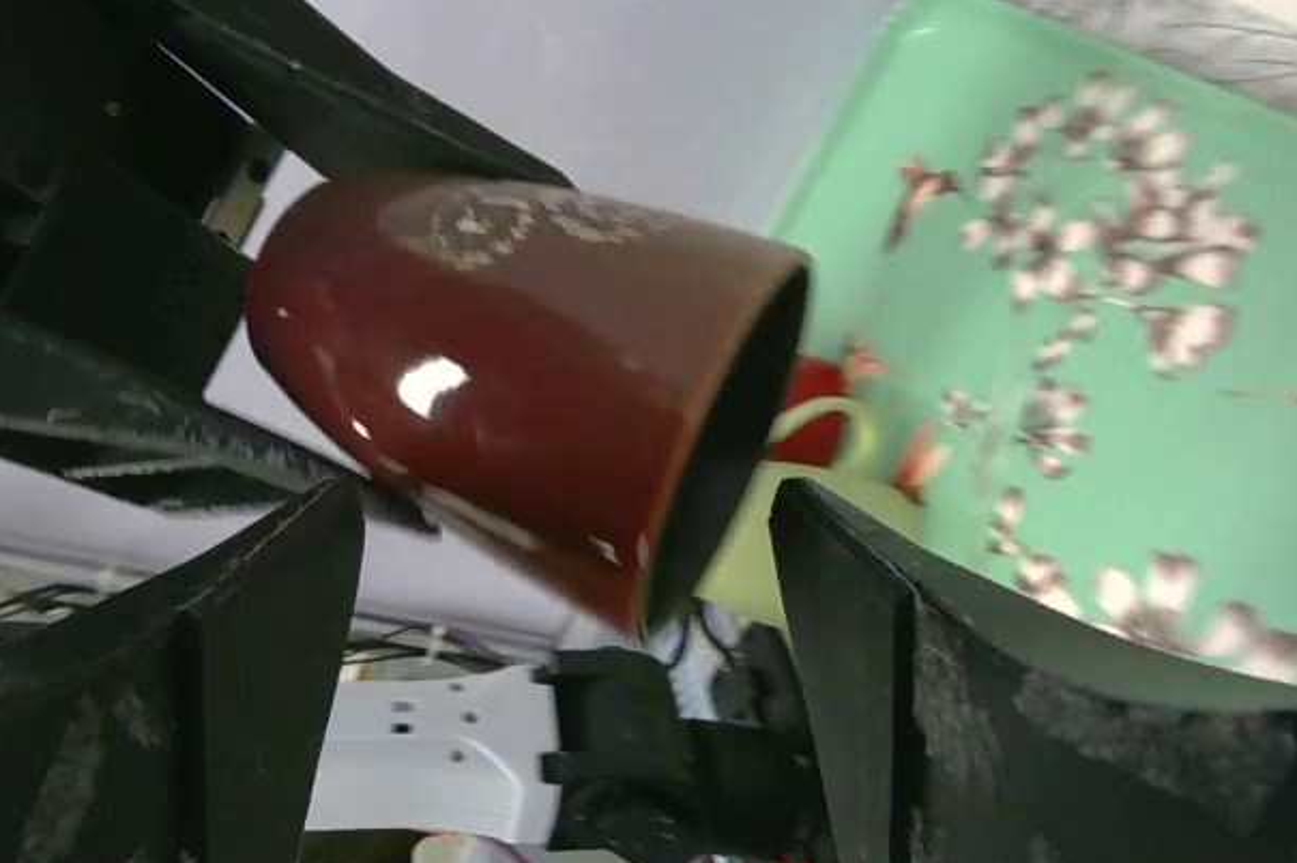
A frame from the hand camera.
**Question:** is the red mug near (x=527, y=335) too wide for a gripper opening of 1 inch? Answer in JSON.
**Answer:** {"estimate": true}

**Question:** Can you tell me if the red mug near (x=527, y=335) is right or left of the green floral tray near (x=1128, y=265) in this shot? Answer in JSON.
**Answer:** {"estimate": "left"}

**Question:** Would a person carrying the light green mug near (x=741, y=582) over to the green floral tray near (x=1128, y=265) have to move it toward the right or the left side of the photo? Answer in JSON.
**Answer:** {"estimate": "right"}

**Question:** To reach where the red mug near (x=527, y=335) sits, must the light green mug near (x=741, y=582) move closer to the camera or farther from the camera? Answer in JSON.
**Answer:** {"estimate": "closer"}

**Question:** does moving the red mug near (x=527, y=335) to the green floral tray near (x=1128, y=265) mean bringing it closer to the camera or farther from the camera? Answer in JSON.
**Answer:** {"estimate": "farther"}

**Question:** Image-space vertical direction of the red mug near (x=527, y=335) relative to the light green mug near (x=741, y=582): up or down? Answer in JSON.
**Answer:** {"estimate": "up"}

